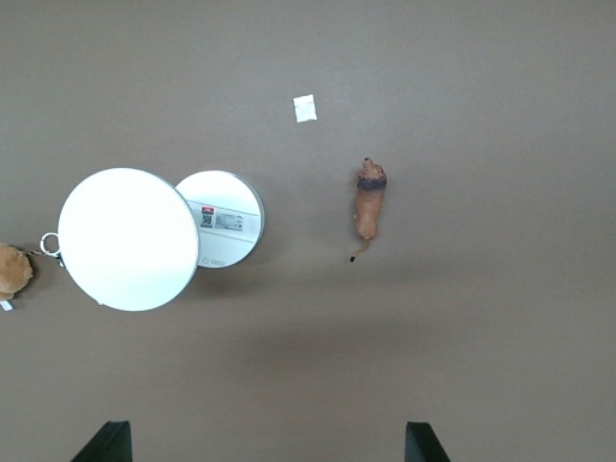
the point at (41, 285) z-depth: 60.8 cm
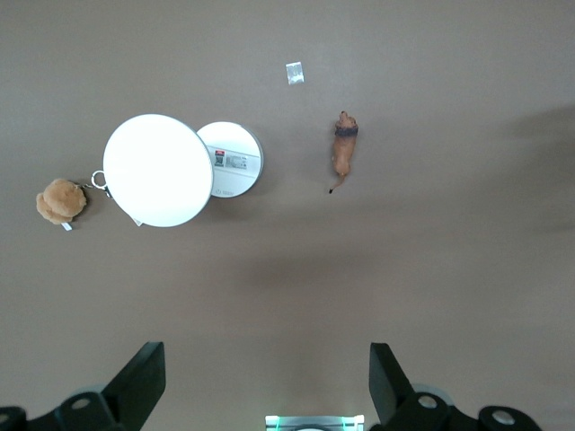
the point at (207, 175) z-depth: 35.8 cm
